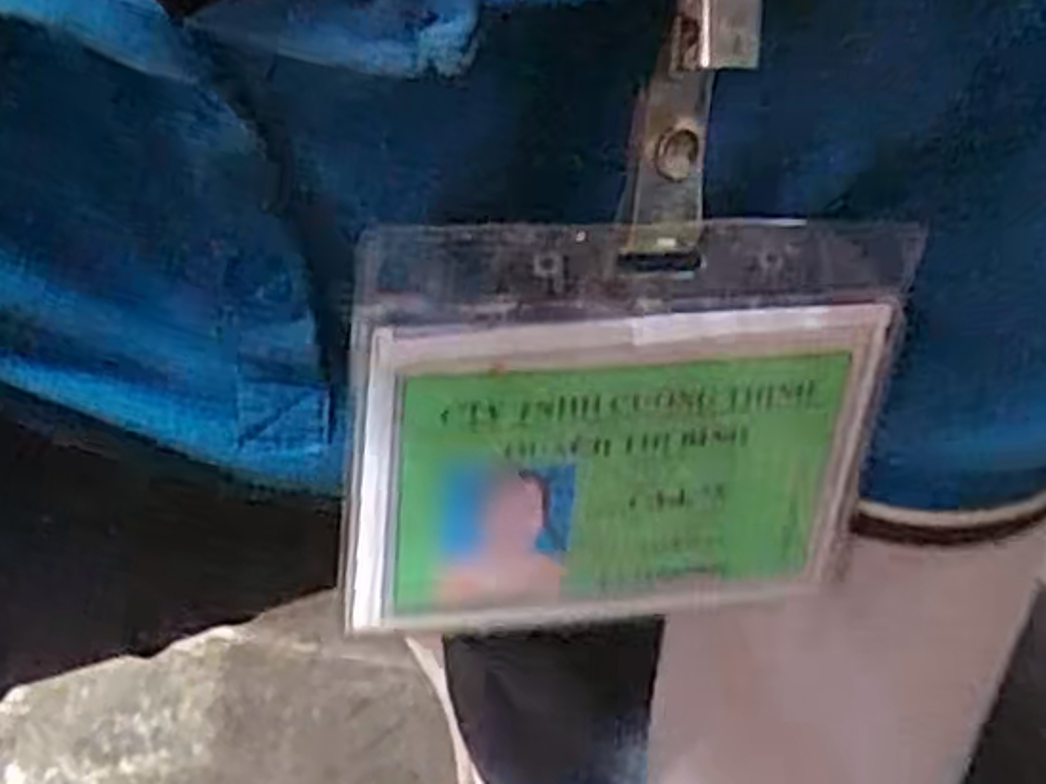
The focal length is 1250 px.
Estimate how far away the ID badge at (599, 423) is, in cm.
22.1
